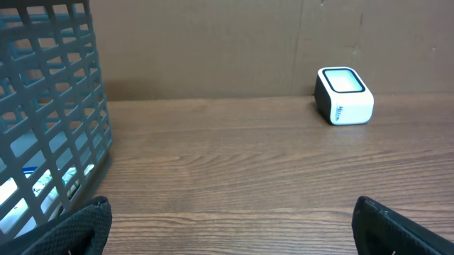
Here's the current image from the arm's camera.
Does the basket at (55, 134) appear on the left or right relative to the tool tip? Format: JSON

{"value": "left"}

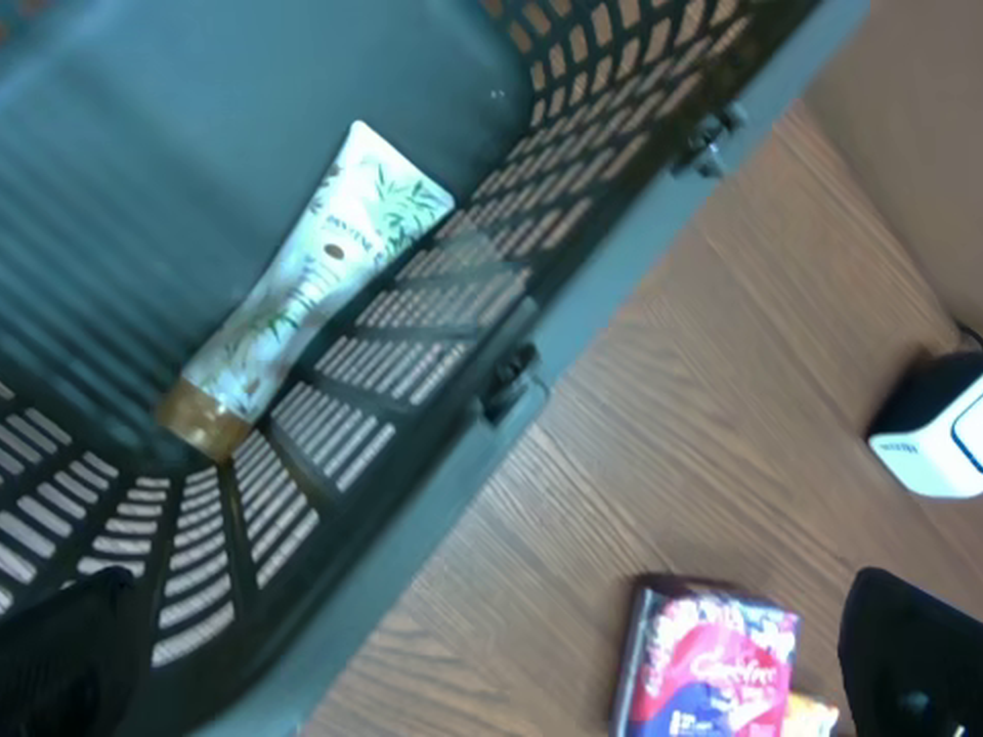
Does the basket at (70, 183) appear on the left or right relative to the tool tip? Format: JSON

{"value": "left"}

